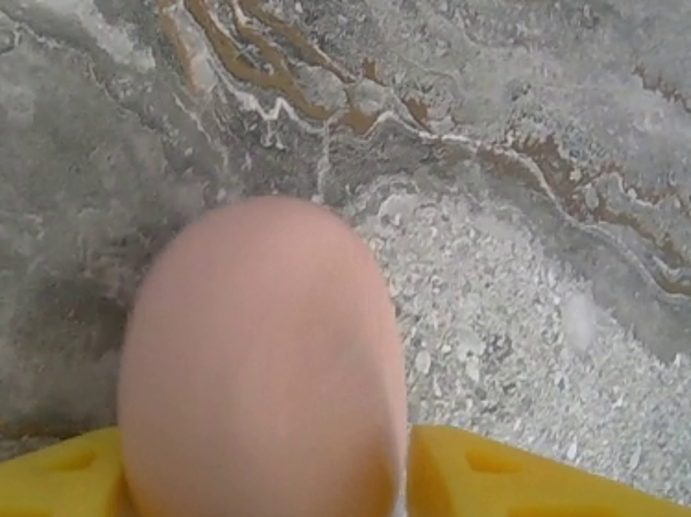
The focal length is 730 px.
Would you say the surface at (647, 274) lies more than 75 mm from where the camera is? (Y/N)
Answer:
Y.
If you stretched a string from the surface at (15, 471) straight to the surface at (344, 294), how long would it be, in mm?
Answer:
40 mm.
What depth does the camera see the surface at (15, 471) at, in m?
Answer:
0.074 m.
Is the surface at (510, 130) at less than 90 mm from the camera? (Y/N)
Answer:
N.
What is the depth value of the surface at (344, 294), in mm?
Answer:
84 mm.
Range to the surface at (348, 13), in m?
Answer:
0.131 m.
